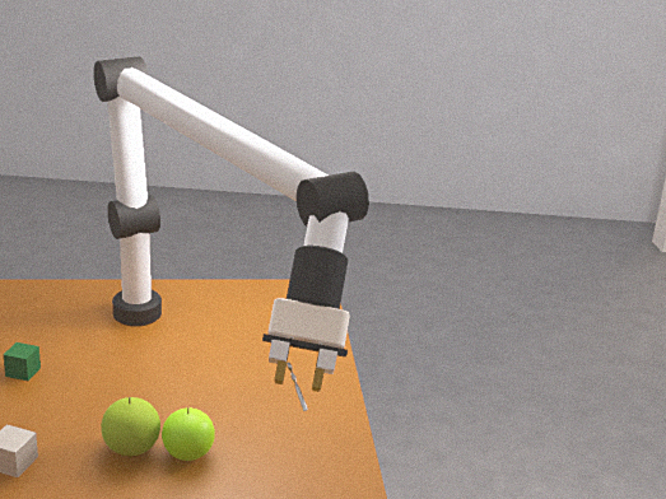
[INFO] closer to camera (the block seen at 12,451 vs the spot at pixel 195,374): The block seen at 12,451.
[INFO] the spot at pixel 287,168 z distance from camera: 1.26 metres.
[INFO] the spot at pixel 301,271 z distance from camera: 1.18 metres.
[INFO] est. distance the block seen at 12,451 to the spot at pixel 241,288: 0.61 metres.
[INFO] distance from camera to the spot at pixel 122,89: 1.48 metres.
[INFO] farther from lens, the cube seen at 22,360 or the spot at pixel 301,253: The cube seen at 22,360.
